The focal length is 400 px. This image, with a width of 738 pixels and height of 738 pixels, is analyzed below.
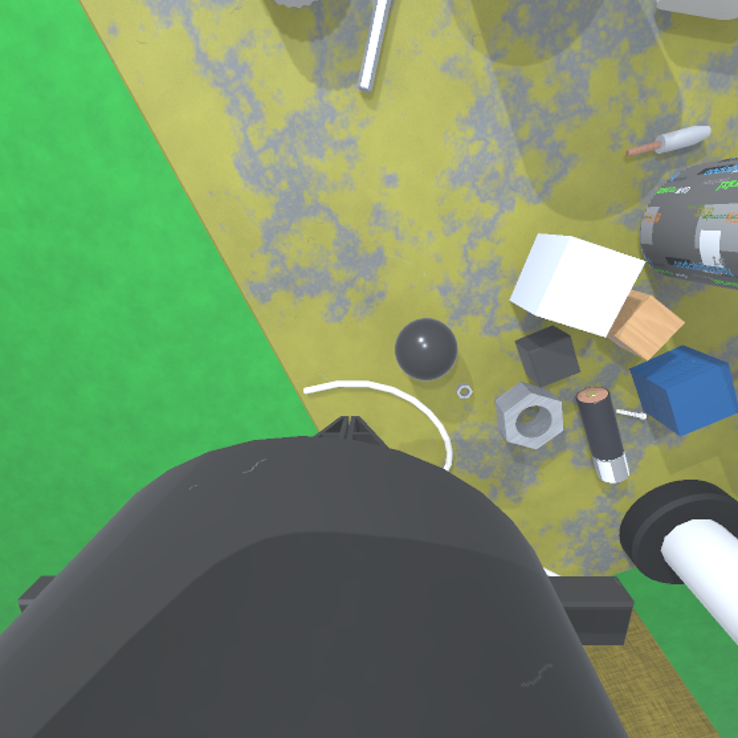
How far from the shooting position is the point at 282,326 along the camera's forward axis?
26.9 centimetres

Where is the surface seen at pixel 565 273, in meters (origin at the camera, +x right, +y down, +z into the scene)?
(0.105, -0.051, 0.213)

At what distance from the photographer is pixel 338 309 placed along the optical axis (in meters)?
0.265

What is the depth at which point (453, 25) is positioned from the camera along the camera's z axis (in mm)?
211

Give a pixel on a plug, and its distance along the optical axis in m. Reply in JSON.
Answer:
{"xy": [673, 141], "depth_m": 0.221}

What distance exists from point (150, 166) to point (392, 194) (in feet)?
2.704

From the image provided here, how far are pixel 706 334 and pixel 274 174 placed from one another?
0.301 meters

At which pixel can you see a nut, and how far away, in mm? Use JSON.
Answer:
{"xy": [467, 394], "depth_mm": 283}

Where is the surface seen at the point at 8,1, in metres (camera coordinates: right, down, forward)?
(-0.669, -0.680, 0.738)

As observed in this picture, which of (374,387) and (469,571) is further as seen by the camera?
(374,387)

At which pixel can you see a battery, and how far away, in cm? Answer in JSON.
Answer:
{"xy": [603, 433], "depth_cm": 27.4}

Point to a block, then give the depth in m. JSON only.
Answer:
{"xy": [643, 325], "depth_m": 0.238}

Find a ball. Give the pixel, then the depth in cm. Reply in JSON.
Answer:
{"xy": [425, 349], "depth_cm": 23.4}

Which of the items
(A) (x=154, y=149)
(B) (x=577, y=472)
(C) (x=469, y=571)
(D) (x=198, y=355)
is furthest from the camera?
(D) (x=198, y=355)

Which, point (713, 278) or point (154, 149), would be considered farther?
point (154, 149)

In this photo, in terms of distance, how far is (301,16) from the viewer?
210 mm

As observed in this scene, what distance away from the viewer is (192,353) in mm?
980

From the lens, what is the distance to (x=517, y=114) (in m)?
0.225

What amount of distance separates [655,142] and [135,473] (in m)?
1.264

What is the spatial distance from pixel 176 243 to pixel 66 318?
33.8 centimetres

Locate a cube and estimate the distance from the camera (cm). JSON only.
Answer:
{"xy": [575, 282], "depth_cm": 21.5}

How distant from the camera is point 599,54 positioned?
0.215 metres

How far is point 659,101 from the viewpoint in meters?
0.223
